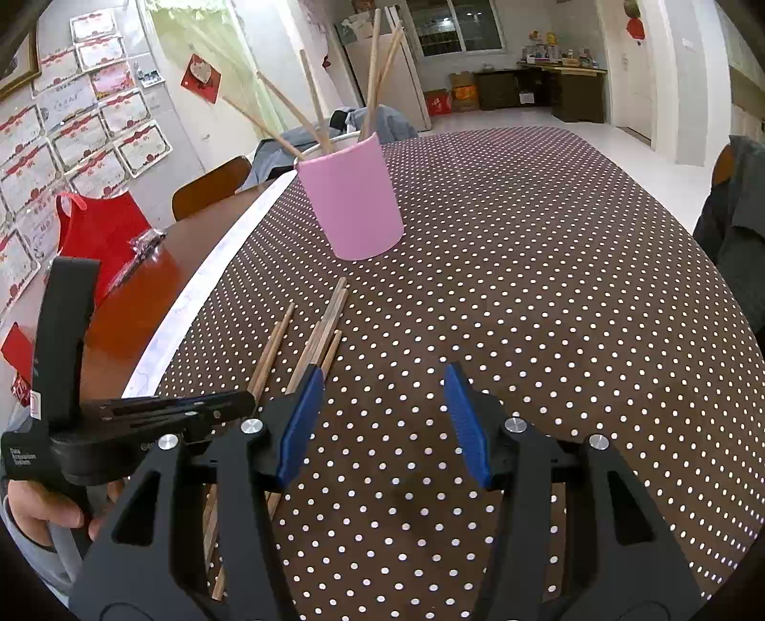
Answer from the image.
Say someone nudges the white strip straight toward the middle of the picture. Would it slide right or left? Answer: right
If the pink cup were moved slightly rightward in the frame, would it get farther from the white strip in the image? Answer: yes
